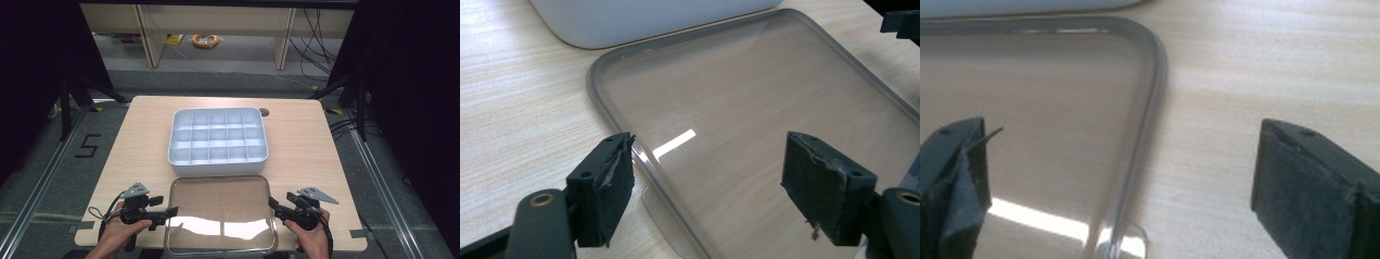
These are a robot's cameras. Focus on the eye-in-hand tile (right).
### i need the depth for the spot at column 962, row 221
Roughly 0.076 m.

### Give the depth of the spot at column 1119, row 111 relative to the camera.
Roughly 0.183 m.

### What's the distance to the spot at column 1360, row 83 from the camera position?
Roughly 0.169 m.

